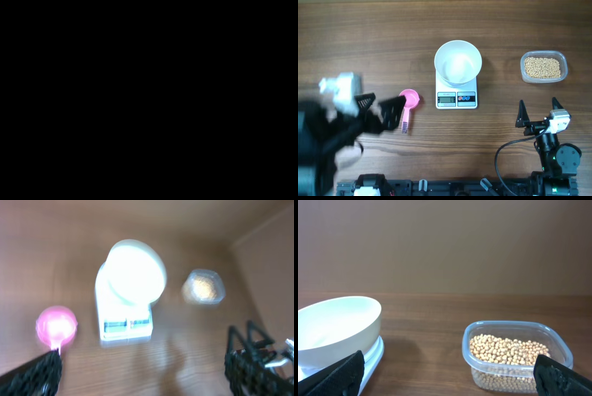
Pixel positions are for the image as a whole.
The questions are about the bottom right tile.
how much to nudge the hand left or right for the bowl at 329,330 24.9 centimetres left
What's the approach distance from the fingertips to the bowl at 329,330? approx. 22.5 centimetres
